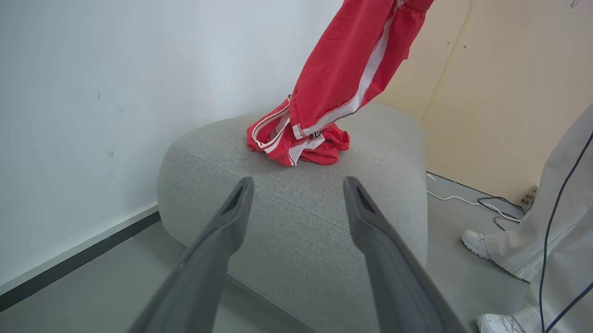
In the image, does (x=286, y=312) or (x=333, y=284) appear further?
(x=286, y=312)

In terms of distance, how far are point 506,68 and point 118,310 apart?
1741 millimetres

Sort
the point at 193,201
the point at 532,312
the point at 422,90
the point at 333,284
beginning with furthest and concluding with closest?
1. the point at 422,90
2. the point at 532,312
3. the point at 193,201
4. the point at 333,284

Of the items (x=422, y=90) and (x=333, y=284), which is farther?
(x=422, y=90)

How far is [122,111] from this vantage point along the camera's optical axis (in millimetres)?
450

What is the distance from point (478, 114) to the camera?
1.189 m

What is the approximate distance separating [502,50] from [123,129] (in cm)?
158.5

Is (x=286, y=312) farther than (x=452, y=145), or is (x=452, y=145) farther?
(x=452, y=145)

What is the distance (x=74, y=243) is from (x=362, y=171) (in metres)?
0.635

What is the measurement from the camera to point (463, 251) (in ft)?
2.787

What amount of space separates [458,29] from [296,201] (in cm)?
134.7

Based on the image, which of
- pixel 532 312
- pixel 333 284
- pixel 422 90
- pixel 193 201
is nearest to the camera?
pixel 333 284

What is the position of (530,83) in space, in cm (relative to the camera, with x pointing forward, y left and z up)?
(104.0, -114.6, 46.2)

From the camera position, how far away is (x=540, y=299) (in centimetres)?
47.5

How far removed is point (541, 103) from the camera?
104.7 centimetres

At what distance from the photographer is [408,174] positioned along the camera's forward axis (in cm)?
49.8

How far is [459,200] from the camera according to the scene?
47.63 inches

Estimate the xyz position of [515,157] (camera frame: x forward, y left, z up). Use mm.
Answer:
(1182, -1194, 104)

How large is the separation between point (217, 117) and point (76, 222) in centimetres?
43.8

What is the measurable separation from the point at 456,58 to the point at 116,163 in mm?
1519

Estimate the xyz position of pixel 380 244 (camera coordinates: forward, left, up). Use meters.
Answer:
(0.084, -0.031, -0.026)

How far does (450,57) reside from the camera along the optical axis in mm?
1152

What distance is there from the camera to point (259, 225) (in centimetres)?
37.9
